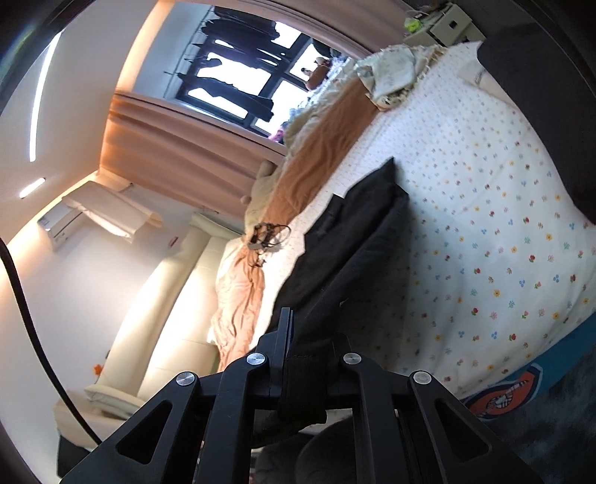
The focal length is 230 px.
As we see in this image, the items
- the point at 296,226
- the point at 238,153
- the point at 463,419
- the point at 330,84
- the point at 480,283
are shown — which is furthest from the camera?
the point at 238,153

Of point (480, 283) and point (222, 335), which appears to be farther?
point (222, 335)

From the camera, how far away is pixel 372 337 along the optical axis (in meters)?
0.31

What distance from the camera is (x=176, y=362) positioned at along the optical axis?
1069 mm

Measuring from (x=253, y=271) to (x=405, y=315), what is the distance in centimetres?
97.5

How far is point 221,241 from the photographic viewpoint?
1982 mm

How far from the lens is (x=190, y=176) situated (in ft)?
5.90

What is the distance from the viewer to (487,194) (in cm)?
21.2

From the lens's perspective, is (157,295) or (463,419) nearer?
(463,419)

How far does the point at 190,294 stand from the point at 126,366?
70.0 centimetres

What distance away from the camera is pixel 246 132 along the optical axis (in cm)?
154.4

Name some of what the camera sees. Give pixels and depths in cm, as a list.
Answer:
- floral bedsheet (484,238): 20.1 cm
- cream headboard (164,317): 126.2 cm

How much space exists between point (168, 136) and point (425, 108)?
1960mm

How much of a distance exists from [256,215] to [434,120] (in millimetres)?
1156

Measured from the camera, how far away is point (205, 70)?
1643 millimetres

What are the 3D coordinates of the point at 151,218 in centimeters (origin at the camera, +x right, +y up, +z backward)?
(-136.7, 34.4, -173.2)

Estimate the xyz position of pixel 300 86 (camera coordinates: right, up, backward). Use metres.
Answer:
(-0.016, 1.915, -2.067)

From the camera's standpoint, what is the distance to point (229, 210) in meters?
2.03
